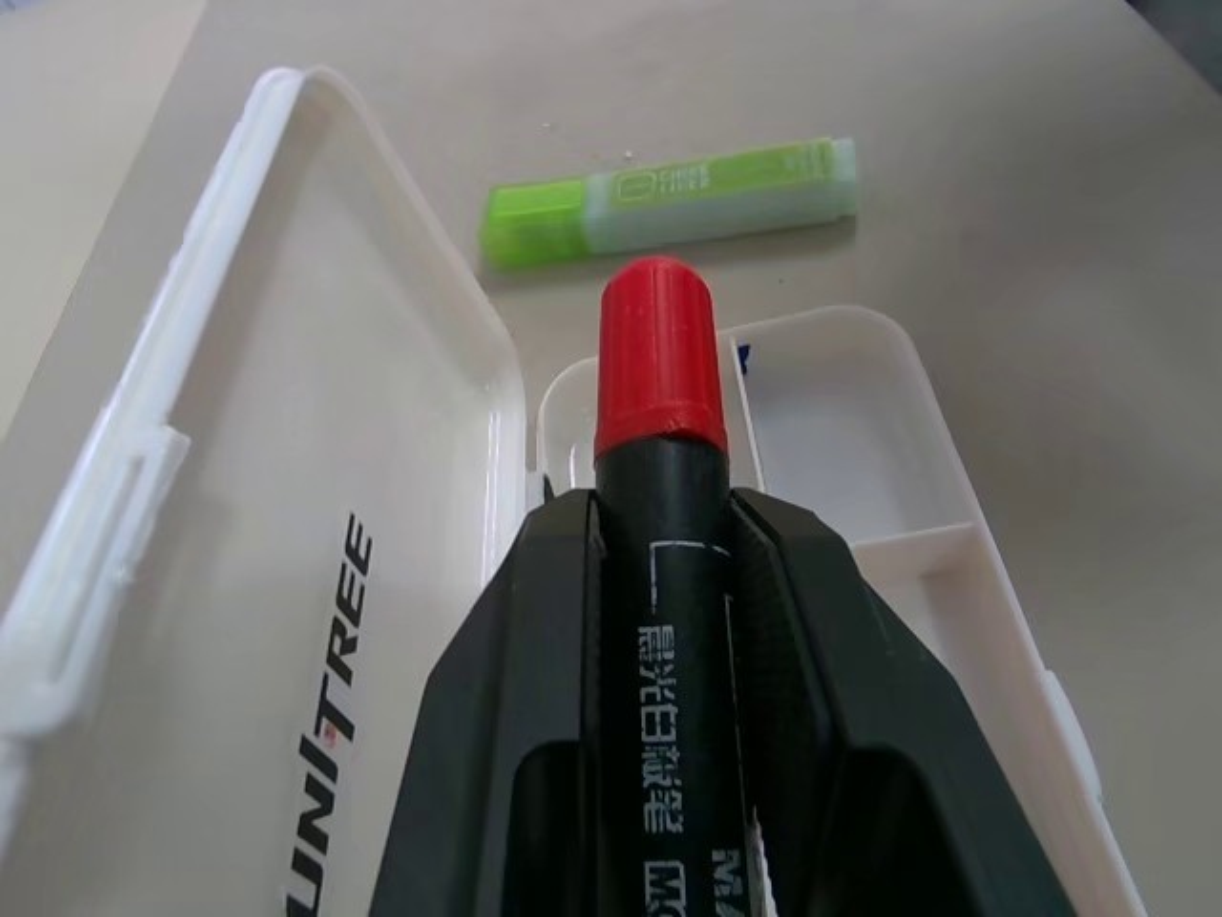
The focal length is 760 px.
Panning which way, left or right, would be sensible if you want the case lid centred in the shot?
Answer: left
With pixel columns counted from the left edge, is the case lid's column minus the centre column negative or positive?
Answer: negative
